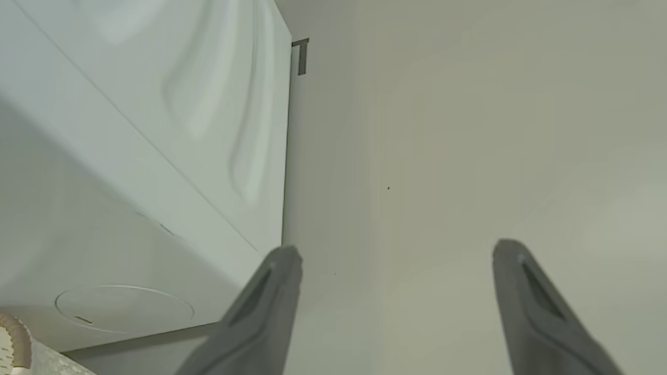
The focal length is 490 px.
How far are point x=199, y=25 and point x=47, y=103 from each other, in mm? 208
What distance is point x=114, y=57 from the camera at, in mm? 329
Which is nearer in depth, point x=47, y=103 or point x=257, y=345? point x=257, y=345
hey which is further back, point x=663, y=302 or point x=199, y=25 point x=199, y=25
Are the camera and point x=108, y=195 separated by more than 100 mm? Yes
